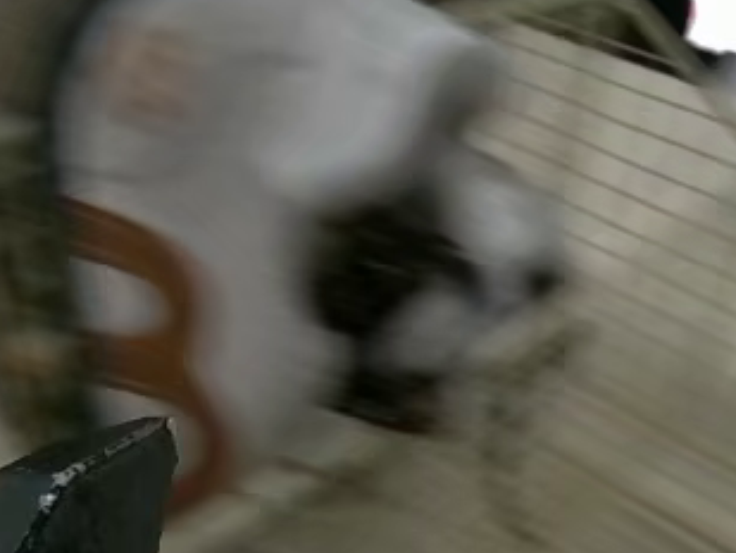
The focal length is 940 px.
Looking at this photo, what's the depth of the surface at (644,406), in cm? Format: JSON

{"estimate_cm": 41.1}

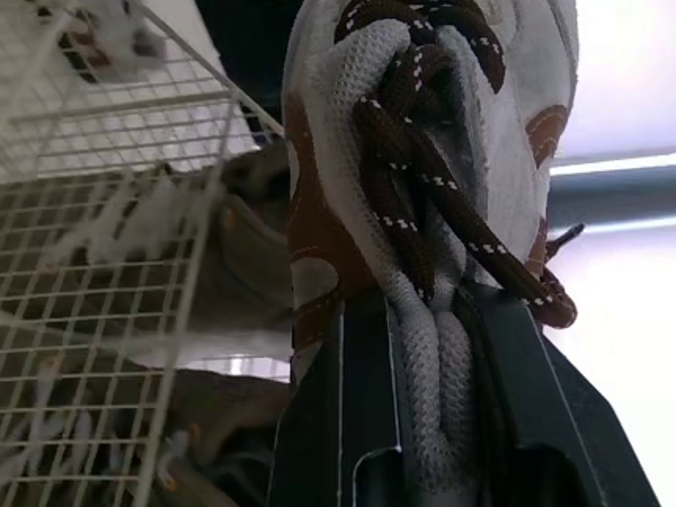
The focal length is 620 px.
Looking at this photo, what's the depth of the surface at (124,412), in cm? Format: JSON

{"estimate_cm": 20.2}

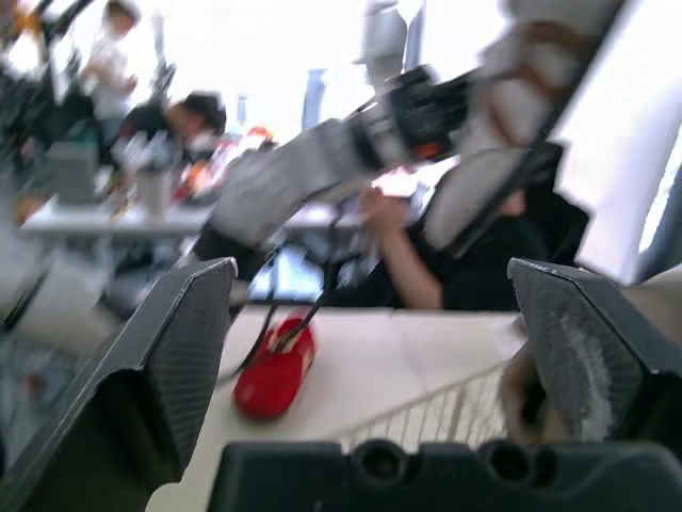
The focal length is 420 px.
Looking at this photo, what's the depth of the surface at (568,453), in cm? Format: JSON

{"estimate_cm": 4.8}

